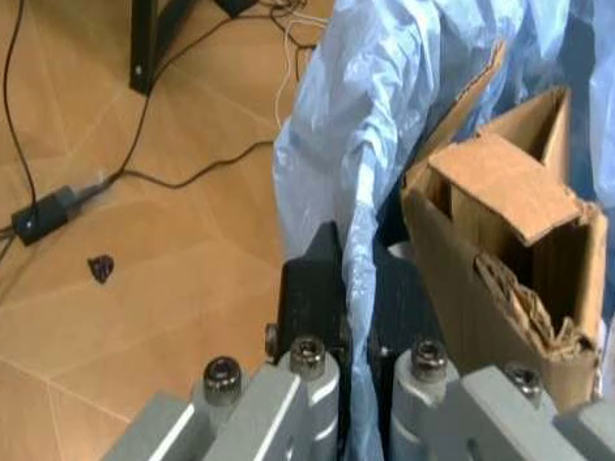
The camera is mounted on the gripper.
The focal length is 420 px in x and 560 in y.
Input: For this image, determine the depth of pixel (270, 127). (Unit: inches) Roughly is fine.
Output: 52 in or so.
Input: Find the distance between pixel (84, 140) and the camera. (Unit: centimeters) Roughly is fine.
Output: Roughly 106 cm.
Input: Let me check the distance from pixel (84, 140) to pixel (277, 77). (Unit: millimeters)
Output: Best guess: 646 mm.
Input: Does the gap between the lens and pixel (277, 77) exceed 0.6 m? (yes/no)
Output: yes
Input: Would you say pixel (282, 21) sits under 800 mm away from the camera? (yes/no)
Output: no
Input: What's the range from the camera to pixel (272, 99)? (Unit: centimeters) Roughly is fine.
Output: I'd estimate 139 cm.
